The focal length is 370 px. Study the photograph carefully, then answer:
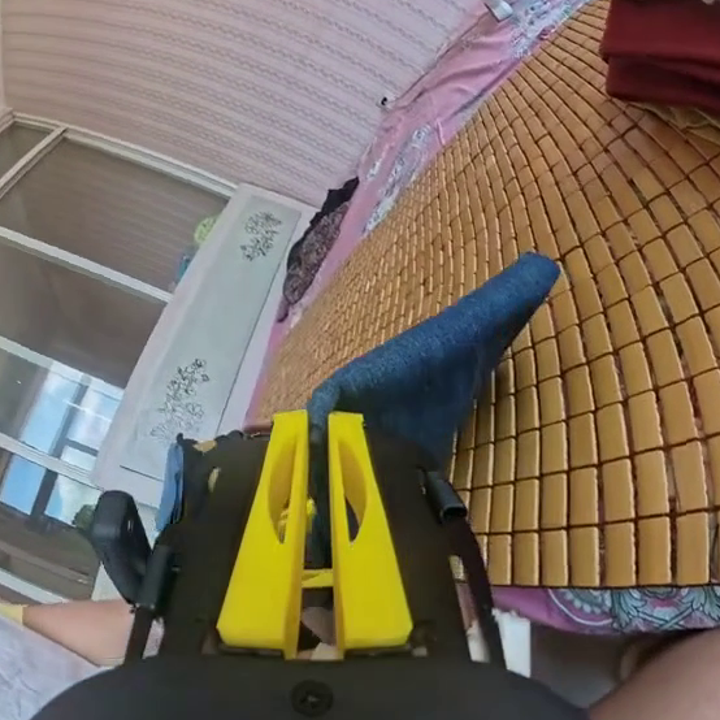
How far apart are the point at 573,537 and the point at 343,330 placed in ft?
2.344

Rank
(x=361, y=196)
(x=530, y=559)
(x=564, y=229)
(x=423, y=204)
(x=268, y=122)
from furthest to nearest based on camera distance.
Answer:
(x=268, y=122) > (x=361, y=196) > (x=423, y=204) > (x=564, y=229) > (x=530, y=559)

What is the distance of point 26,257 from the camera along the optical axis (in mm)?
1512

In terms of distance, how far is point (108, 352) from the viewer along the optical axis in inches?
62.47

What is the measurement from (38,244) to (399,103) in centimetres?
209.6

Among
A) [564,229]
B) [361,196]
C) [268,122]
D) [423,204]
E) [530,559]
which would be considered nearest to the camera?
[530,559]

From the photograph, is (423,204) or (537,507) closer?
(537,507)

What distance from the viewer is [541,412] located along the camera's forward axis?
0.976 ft

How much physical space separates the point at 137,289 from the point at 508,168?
190.8 centimetres

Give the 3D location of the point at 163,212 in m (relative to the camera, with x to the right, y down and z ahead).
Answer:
(-1.242, -1.001, 2.078)

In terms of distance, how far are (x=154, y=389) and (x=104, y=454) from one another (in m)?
0.369

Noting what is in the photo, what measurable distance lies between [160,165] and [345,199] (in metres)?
1.483

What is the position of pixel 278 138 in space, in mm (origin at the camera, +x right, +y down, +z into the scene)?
(-453, -1368, 2004)

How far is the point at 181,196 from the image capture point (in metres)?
2.182

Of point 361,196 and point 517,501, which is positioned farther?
point 361,196

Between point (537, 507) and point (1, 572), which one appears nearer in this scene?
point (537, 507)

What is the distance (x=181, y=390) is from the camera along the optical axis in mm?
1524

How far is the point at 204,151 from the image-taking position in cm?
208.7

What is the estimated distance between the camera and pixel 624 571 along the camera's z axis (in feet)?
0.577

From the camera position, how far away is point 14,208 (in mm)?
1542

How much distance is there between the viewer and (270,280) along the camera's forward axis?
199.1 cm

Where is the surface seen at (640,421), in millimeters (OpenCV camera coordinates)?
(198, 36, 215)

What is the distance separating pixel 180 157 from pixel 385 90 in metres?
1.415
